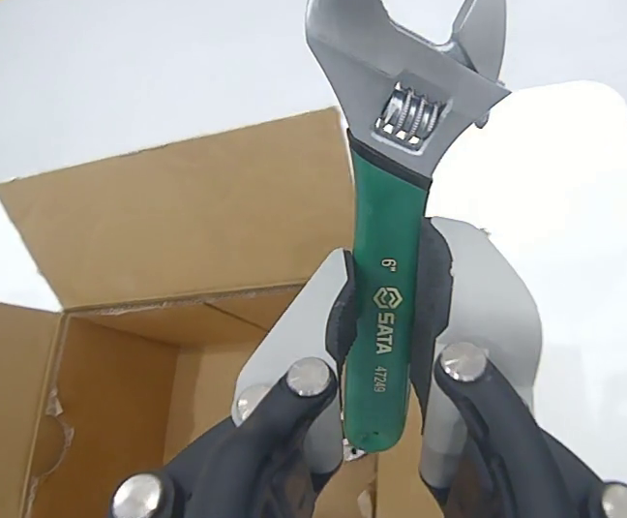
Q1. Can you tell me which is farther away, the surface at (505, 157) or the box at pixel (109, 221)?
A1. the surface at (505, 157)

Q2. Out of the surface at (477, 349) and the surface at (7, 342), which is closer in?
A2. the surface at (477, 349)

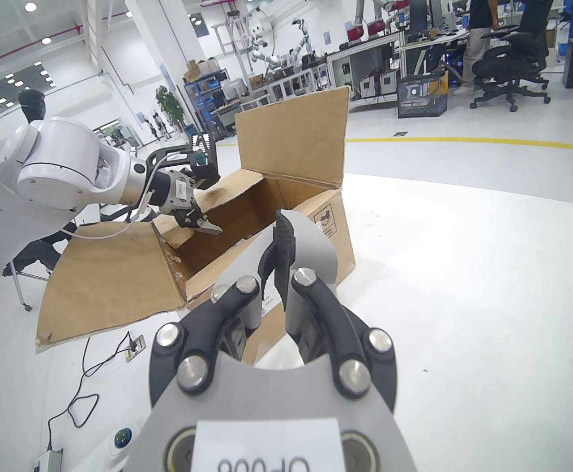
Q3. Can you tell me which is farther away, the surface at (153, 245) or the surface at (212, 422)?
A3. the surface at (153, 245)

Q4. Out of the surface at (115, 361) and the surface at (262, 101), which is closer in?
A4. the surface at (115, 361)

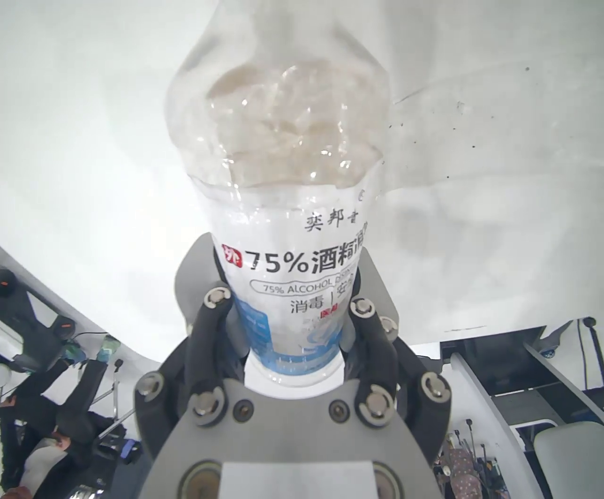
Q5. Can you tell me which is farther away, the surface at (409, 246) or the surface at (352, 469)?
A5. the surface at (409, 246)

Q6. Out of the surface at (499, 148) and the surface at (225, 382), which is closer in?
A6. the surface at (225, 382)

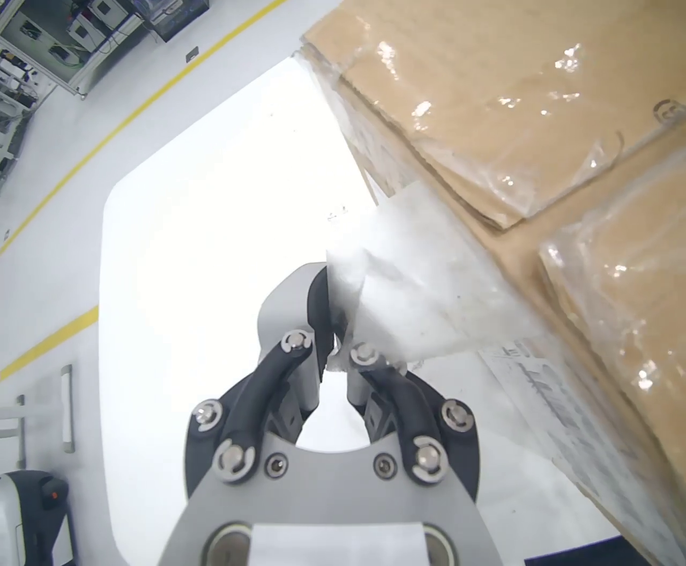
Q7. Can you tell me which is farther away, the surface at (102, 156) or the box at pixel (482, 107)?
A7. the surface at (102, 156)

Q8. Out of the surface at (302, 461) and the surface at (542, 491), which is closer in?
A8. the surface at (302, 461)

